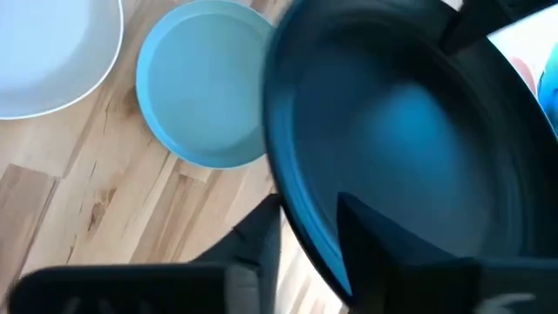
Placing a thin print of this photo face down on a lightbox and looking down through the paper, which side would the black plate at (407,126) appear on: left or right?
Left.

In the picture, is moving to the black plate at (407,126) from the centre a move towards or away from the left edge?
Away from.

